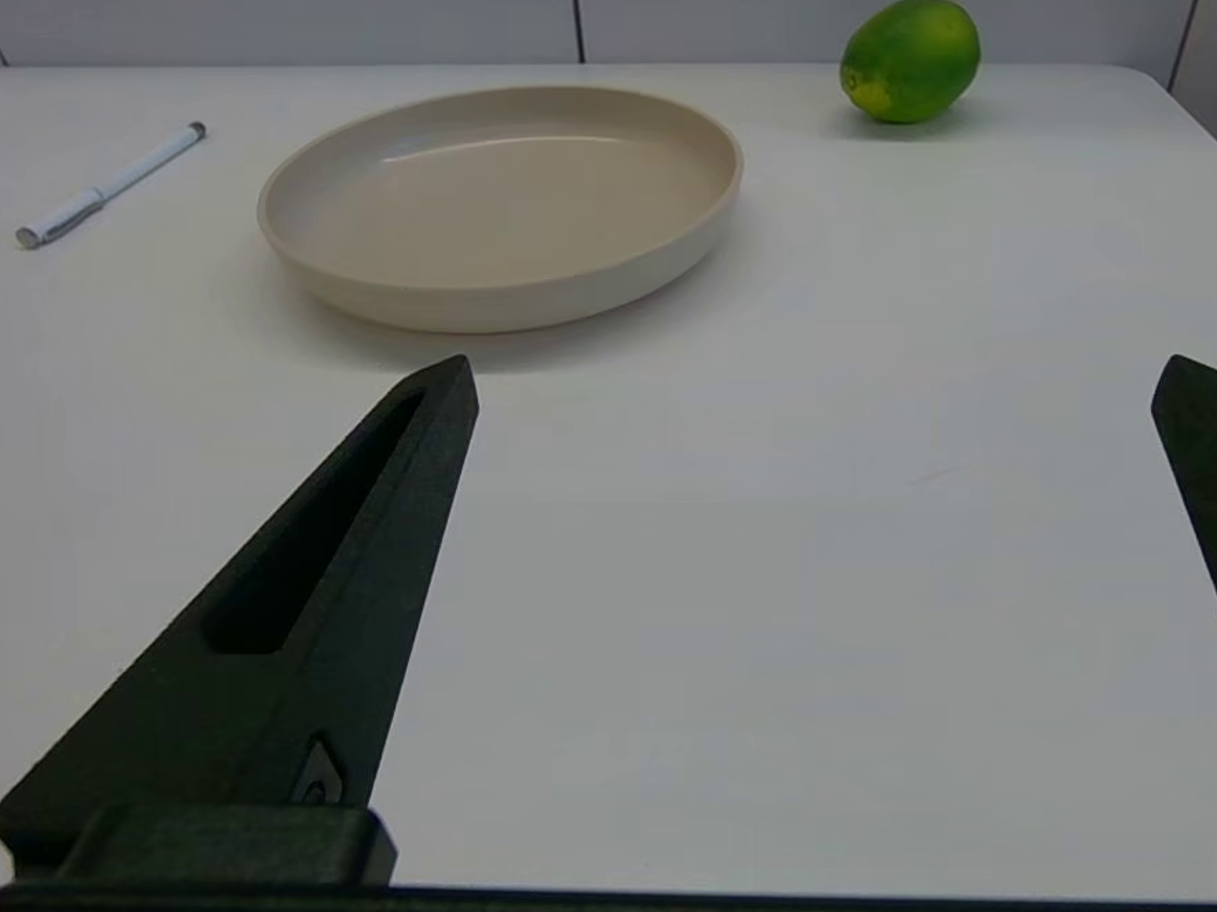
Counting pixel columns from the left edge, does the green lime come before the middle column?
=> no
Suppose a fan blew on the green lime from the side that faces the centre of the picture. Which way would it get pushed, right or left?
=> right
